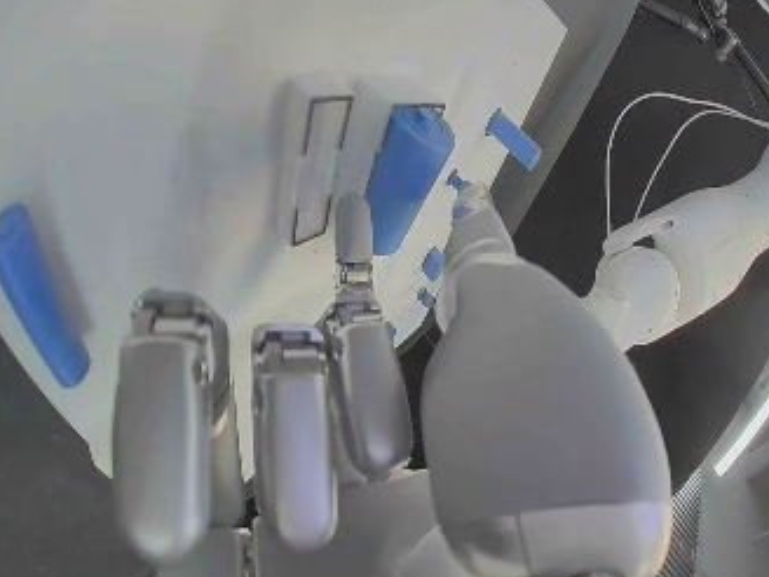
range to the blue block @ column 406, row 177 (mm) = 135
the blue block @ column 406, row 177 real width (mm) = 27
